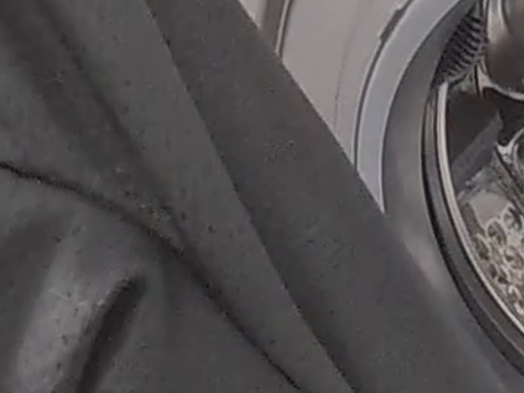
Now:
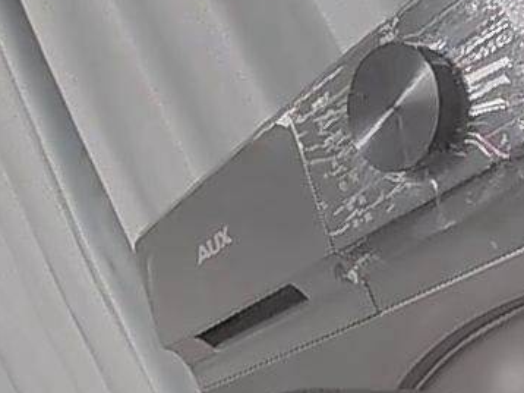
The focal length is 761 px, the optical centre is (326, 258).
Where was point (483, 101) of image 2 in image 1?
out of view
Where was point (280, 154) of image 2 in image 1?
out of view
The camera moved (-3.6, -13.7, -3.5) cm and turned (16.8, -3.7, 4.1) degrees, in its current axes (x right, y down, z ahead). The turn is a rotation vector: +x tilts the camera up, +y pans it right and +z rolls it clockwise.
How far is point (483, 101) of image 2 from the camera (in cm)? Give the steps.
Same point in image 1: out of view, so can't triangulate
Depth by eye ≈ 32.1 cm
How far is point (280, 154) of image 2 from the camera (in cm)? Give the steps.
Same point in image 1: out of view, so can't triangulate
Depth by eye ≈ 42.7 cm
